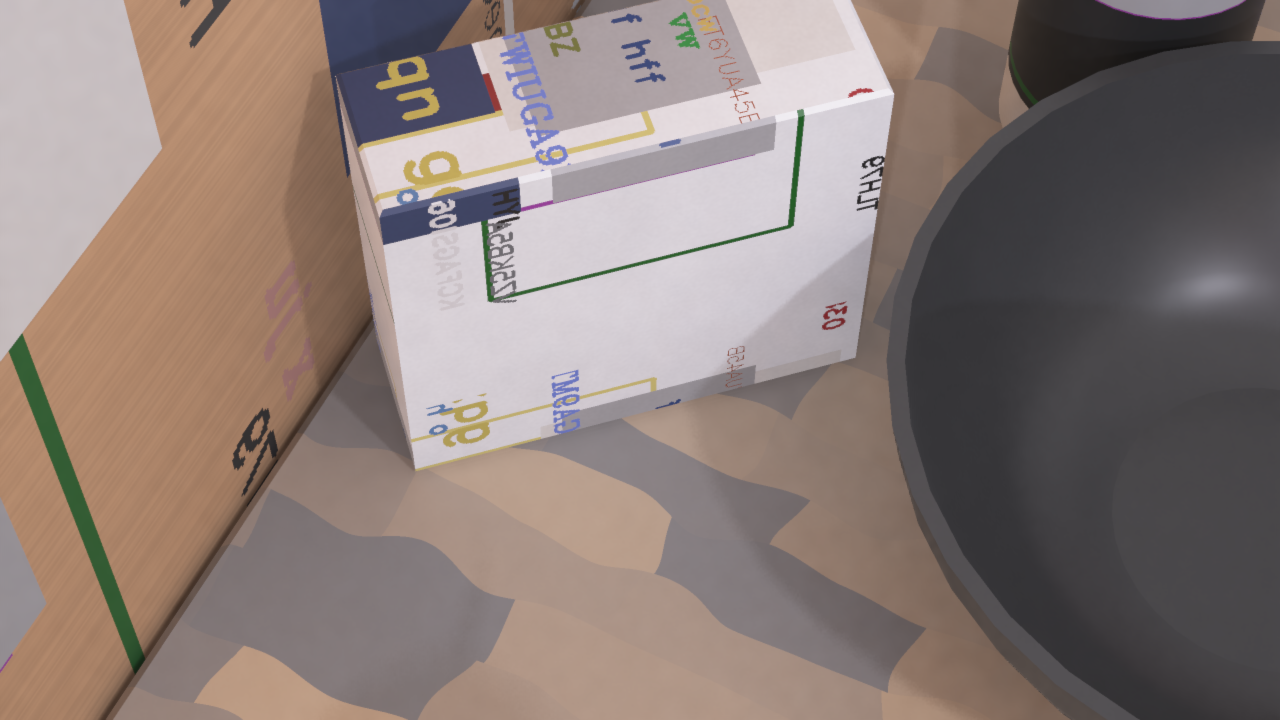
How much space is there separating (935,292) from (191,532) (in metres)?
0.136

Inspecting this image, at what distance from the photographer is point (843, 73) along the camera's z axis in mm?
389

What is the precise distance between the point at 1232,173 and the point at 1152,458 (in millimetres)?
55

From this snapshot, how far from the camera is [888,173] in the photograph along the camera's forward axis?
478 millimetres

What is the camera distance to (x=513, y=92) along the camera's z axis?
387 mm

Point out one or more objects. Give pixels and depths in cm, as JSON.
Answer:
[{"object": "box", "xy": [615, 213], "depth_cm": 39.2}]

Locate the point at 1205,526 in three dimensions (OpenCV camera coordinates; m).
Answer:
(0.100, 0.030, 0.431)

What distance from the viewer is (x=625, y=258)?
15.89 inches

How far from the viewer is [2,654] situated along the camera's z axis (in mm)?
374

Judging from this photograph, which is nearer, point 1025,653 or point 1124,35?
point 1025,653

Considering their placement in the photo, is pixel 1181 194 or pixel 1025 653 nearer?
pixel 1025 653

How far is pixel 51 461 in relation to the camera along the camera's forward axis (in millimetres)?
364

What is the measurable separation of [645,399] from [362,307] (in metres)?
0.058

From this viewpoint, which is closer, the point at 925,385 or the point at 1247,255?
the point at 925,385

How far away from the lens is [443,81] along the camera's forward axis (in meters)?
0.388

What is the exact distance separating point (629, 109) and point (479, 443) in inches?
3.19

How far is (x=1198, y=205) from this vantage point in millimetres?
447

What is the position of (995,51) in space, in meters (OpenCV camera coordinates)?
(0.072, -0.063, 0.495)
